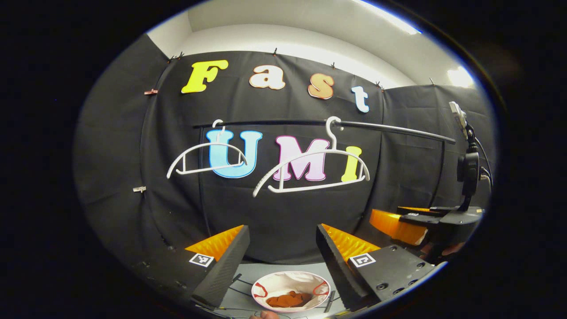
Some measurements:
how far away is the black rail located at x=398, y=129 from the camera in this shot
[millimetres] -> 254 millimetres
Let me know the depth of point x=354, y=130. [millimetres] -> 886 millimetres
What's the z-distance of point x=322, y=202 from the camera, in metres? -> 0.882 metres
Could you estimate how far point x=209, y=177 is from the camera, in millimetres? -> 724 millimetres
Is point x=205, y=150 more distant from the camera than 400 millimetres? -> yes
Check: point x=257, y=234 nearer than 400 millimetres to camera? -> no
